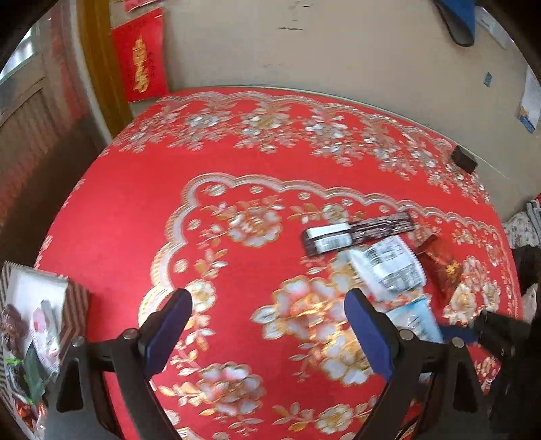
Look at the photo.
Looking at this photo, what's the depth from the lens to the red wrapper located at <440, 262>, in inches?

6.2 inches

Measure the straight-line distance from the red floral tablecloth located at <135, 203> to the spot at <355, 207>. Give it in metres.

0.252 metres

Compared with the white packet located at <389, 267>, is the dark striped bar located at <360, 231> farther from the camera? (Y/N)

Y

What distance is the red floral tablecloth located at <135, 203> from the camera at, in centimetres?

20.6 centimetres

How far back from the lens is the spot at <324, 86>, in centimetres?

38.4 centimetres

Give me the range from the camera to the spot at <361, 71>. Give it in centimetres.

33.1 centimetres

